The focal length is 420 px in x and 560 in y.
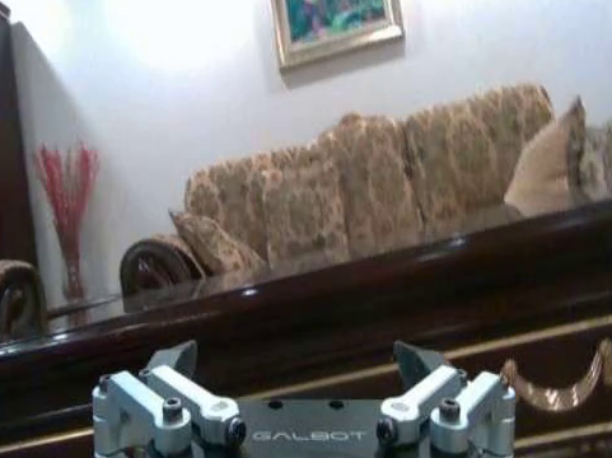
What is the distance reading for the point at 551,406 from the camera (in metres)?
0.50

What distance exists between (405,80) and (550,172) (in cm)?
100.1

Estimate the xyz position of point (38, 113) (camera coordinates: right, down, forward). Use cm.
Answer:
(-182.7, -59.1, 265.8)

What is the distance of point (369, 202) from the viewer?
2.21 metres

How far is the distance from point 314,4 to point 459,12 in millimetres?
883

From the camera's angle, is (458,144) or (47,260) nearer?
(458,144)

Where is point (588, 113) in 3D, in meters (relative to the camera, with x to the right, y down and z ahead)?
(1.624, -0.502, 2.487)

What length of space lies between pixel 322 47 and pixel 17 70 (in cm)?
208.3

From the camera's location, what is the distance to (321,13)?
2.59m

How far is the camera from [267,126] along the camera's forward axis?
2.59m

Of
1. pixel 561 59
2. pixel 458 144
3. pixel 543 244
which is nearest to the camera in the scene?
pixel 543 244

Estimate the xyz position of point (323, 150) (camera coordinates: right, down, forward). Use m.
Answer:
(0.093, -0.330, 2.309)

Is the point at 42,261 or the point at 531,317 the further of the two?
the point at 42,261

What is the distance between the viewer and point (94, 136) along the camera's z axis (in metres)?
2.63

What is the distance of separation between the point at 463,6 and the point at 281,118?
3.993ft

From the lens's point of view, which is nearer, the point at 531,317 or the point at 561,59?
the point at 531,317

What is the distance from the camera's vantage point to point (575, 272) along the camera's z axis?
19.57 inches

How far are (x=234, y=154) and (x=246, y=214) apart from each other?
0.49 m

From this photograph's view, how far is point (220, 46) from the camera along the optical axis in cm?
261.2

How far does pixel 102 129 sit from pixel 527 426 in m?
2.76

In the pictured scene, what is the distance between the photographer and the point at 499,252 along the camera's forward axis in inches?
19.25

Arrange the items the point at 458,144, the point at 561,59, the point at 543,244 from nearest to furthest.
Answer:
the point at 543,244 < the point at 458,144 < the point at 561,59

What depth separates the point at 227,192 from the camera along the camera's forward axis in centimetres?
226.0
